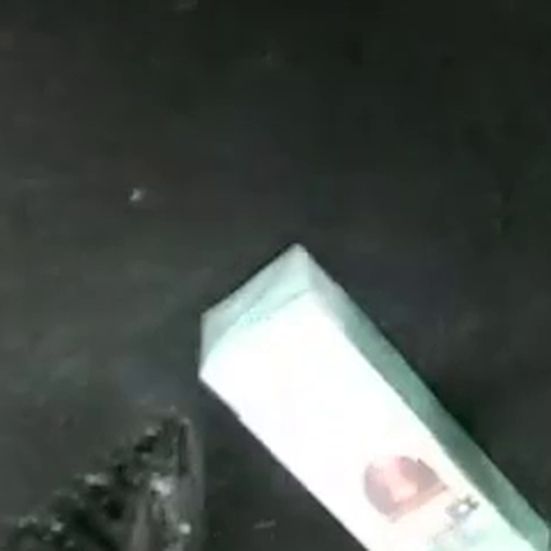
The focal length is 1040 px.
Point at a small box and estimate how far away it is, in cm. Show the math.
Pixel: (295, 359)
Opposite edges: (338, 517), (446, 415)
Span in the image = sqrt((446 - 338)**2 + (517 - 415)**2) = 149 px
Actual span ~ 1.9 cm
Distance = focal length * actual span / span in the image = 1040 * 1.9 / 149 = 13.3 cm
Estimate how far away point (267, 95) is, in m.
0.122
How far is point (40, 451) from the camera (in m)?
0.144
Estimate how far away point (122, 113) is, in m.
0.123
